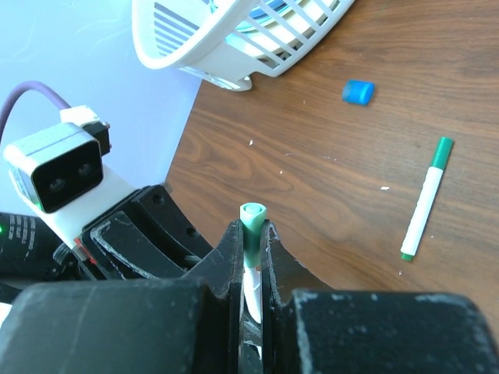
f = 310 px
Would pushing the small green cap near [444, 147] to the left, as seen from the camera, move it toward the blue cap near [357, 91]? Yes
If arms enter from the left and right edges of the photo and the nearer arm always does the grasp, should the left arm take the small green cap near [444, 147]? No
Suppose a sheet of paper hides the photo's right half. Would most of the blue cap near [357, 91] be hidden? Yes
